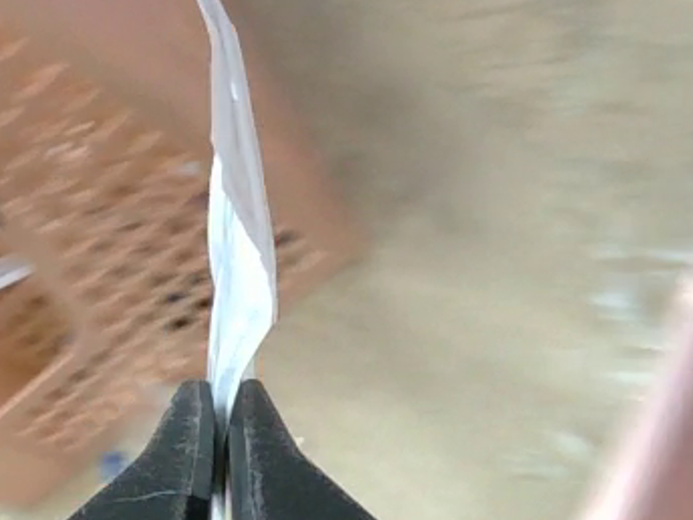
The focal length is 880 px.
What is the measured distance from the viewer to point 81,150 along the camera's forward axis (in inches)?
15.89

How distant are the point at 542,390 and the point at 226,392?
0.328 m

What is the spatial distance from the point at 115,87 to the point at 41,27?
4.5 centimetres

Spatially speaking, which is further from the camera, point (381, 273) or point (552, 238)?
point (381, 273)

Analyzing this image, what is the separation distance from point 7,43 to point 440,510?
297 mm

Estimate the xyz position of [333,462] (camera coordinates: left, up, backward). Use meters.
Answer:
(0.008, -0.112, -0.481)

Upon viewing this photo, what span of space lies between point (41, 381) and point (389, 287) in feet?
0.713

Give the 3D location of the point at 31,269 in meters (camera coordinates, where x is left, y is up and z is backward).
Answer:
(0.166, -0.005, -0.444)

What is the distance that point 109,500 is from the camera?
8.8 cm

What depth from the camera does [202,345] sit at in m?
0.545

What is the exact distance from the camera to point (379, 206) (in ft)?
1.769

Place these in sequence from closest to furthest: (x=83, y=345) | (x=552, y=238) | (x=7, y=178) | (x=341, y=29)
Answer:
(x=7, y=178) < (x=552, y=238) < (x=83, y=345) < (x=341, y=29)

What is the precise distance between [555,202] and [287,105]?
0.221 meters

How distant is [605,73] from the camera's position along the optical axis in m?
0.492

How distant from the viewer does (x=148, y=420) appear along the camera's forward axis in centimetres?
57.4

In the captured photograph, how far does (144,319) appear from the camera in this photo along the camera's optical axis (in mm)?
507

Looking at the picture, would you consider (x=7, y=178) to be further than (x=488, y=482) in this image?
No

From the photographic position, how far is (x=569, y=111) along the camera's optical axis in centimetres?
49.4

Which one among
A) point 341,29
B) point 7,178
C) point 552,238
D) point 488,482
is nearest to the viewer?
point 7,178

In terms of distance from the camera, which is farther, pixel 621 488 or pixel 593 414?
pixel 593 414

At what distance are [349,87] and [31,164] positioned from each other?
0.835 ft

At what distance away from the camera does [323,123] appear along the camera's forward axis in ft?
1.949

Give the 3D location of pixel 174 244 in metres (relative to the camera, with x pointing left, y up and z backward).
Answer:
(0.095, 0.008, -0.471)
